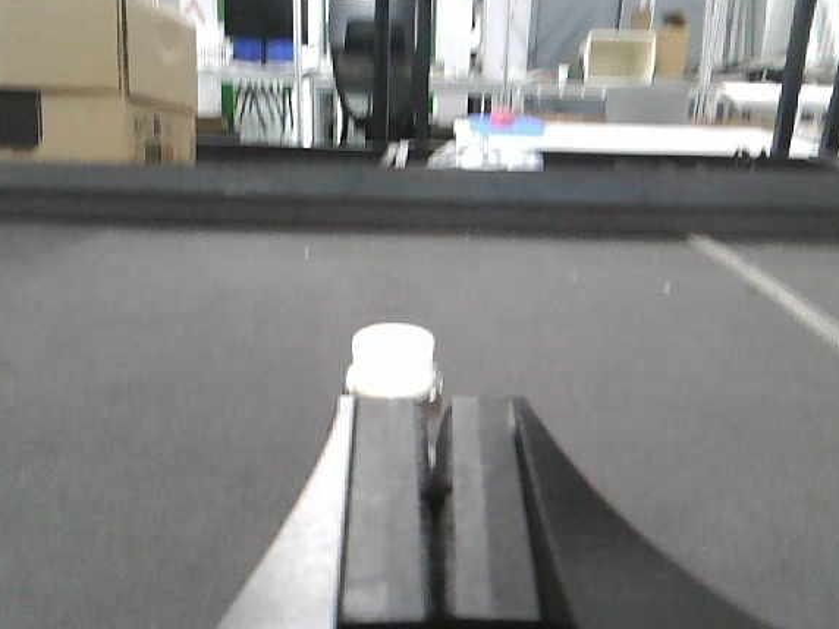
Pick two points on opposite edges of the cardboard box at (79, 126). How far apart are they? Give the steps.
True size ~ 8.6 cm
Edge pixels: (78, 161), (80, 93)
Size in pixels = sqrt((80 - 78)**2 + (161 - 93)**2) = 68 px
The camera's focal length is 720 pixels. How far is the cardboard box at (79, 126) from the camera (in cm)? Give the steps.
Depth = focal length * true size / size in pixels = 720 * 8.6 / 68 = 91.1 cm
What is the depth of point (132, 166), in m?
0.929
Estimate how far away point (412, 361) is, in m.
0.346
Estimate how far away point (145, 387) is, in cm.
50.9
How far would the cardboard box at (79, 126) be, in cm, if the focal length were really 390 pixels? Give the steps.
Depth = focal length * true size / size in pixels = 390 * 8.6 / 68 = 49.3 cm
